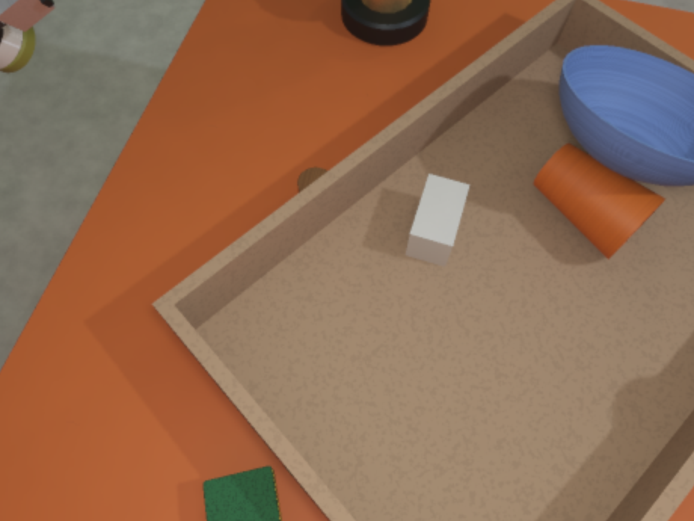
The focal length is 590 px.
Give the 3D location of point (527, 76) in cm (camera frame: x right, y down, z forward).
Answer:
(22.4, -22.8, 72.6)

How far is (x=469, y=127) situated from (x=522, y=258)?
0.175 meters

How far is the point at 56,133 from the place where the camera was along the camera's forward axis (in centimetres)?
143.0

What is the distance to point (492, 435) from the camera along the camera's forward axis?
0.539 metres

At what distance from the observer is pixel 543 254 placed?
24.38 inches

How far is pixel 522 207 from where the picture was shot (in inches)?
25.34

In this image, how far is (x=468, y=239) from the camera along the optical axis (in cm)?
62.6

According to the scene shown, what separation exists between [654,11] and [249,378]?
70.7 centimetres

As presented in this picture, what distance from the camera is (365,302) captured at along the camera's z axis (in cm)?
59.4

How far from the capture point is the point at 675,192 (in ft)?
2.145

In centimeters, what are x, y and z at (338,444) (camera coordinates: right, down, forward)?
(-0.7, 16.4, 53.5)

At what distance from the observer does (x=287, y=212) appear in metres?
0.555

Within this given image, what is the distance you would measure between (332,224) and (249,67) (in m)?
0.249

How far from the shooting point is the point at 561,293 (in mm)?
600

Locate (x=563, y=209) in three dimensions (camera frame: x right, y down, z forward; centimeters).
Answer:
(22.1, -5.2, 60.1)
